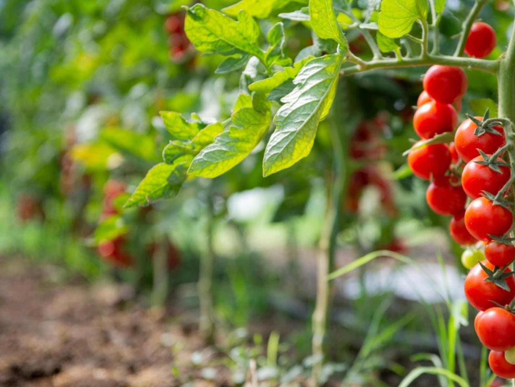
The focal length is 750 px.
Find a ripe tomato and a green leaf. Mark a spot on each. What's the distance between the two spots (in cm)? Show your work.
Ripe tomato: at (487, 289), depth ≈ 50.1 cm
Green leaf: at (302, 113), depth ≈ 50.9 cm
Difference across the image ≈ 17.2 cm
Depth difference = 50.9 − 50.1 = 0.8 cm
Total distance = √(difference across the image² + depth difference²) = √(17.2² + 0.8²) = 17.2 cm
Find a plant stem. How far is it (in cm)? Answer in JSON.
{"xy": [327, 254], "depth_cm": 95.1}
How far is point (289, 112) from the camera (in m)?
0.507
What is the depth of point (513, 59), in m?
0.544
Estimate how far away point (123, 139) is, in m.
1.057
